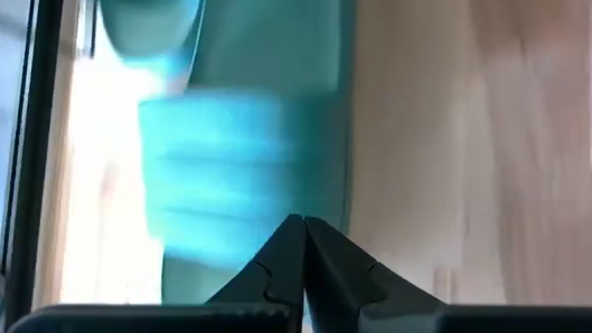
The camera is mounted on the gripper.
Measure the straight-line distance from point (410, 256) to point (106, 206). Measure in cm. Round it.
21
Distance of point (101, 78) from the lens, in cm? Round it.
28
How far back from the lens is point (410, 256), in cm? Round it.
17
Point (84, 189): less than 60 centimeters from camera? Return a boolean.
true
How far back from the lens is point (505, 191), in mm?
159
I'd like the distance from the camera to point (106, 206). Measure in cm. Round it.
26
